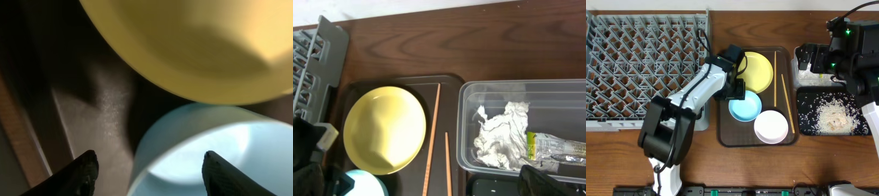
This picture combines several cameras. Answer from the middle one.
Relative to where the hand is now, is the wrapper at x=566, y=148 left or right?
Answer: Right
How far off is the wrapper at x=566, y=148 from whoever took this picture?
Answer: 30.5 cm
